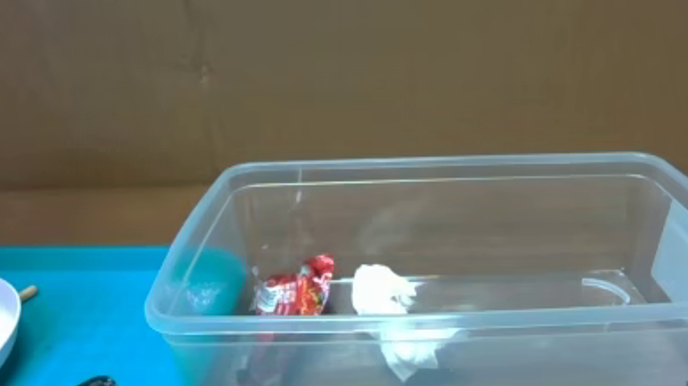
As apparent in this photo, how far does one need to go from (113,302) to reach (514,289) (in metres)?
0.302

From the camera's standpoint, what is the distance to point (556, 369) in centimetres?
26.2

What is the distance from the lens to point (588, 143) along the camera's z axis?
0.602 metres

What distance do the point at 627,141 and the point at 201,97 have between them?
45.5 centimetres

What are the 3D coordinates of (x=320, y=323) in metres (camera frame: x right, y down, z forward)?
(-0.010, 0.058, 0.254)

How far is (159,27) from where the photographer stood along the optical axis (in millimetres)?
573

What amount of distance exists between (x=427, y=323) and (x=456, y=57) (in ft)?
1.249

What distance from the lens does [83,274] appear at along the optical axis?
484 millimetres

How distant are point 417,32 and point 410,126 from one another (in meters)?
0.097

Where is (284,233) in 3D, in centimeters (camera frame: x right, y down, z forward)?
(-4.3, 3.1, 43.7)

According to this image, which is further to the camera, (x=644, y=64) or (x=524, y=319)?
(x=644, y=64)

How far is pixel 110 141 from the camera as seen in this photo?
632 millimetres

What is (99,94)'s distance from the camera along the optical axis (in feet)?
1.992

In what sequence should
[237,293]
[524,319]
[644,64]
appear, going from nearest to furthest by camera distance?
[524,319] → [237,293] → [644,64]

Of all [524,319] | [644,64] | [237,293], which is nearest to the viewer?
[524,319]

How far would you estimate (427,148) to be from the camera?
0.616 metres

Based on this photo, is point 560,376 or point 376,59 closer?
point 560,376

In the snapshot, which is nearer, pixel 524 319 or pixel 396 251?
pixel 524 319

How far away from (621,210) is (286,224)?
0.819ft

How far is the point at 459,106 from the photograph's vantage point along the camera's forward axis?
592mm

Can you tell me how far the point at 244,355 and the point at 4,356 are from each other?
19.6cm

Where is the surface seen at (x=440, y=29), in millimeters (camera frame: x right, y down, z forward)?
(96, -161, 558)

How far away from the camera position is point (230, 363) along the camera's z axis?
27.5 cm
